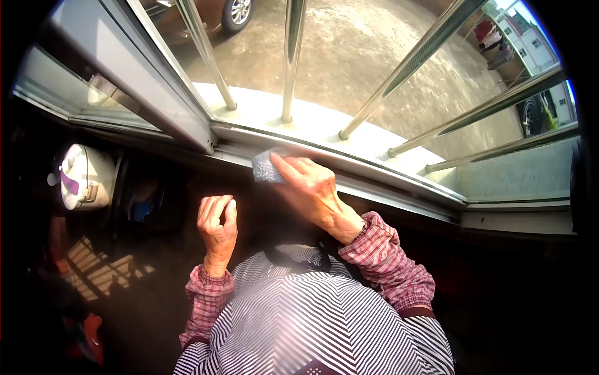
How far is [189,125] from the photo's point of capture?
243mm

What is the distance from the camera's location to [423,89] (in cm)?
157.0

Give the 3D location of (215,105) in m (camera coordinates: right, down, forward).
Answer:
(-0.197, -0.210, 0.434)

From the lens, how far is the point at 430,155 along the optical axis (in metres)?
0.470

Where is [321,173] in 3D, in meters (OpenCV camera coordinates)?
(0.045, -0.021, 0.286)

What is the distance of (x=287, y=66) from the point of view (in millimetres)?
1472

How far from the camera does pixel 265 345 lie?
0.536ft

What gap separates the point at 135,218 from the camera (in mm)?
868

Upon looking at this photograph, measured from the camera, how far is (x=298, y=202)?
30.0 centimetres

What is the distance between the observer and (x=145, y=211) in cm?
88.4

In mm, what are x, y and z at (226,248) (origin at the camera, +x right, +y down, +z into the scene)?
(-115, 108, 314)

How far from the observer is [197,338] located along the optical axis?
221mm

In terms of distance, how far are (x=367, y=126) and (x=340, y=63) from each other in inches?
59.33
